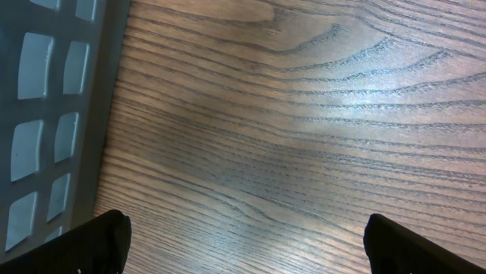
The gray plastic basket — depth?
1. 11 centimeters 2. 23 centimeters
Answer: 1.
